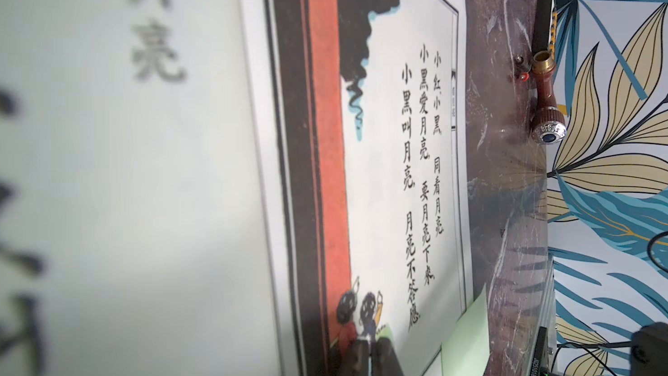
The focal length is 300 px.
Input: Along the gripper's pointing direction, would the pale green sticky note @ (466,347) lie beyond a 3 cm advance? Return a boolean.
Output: True
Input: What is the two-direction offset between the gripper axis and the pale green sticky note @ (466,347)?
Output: Right by 6.2 cm, down by 8.7 cm
